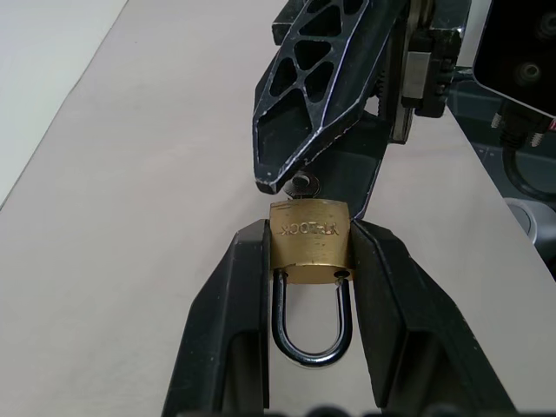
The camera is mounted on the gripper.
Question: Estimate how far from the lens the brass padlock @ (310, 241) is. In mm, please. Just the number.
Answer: 86

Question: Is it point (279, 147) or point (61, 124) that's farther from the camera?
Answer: point (61, 124)

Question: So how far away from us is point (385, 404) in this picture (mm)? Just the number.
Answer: 70

